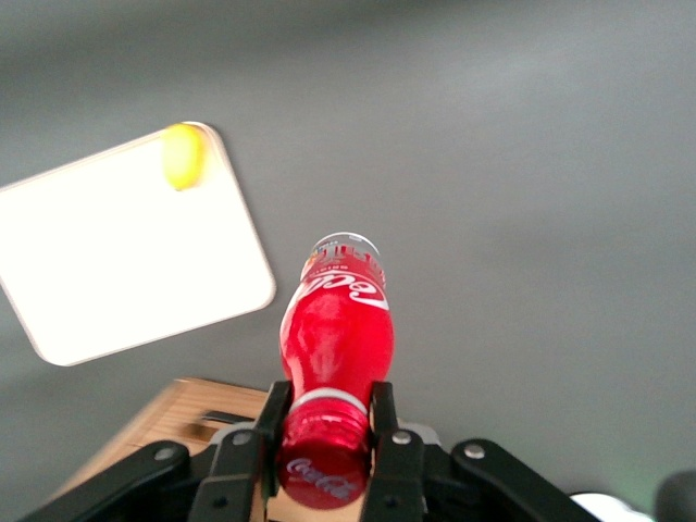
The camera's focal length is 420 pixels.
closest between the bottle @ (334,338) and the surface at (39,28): The bottle @ (334,338).
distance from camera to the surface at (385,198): 21.7 inches.
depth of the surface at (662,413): 24.1 inches.
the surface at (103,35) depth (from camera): 20.5 inches.
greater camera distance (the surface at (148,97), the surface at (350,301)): The surface at (148,97).
